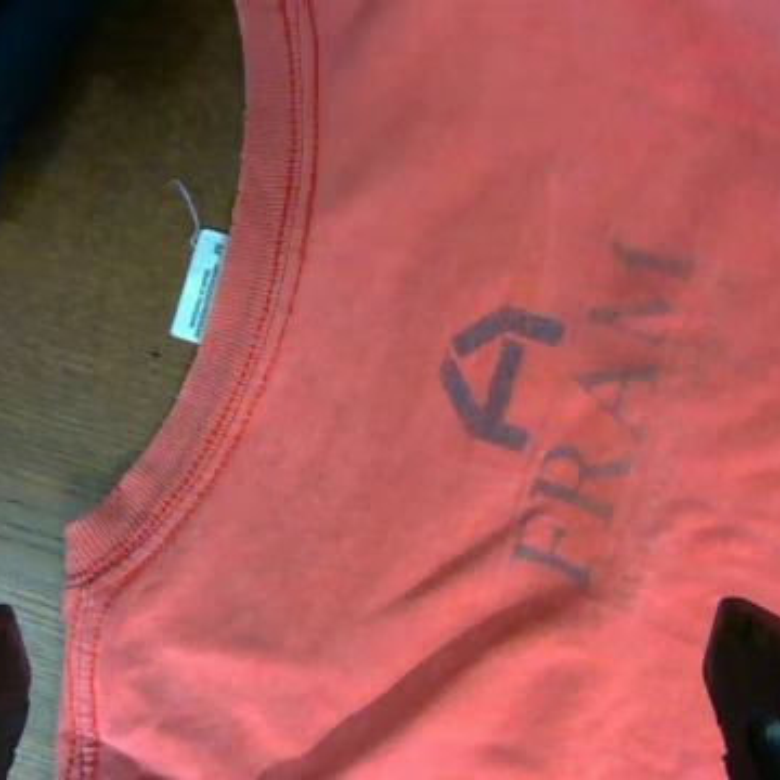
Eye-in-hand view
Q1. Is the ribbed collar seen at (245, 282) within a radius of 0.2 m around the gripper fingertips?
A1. Yes

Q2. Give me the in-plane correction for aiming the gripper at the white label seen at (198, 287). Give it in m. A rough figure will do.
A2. left 0.05; up 0.01

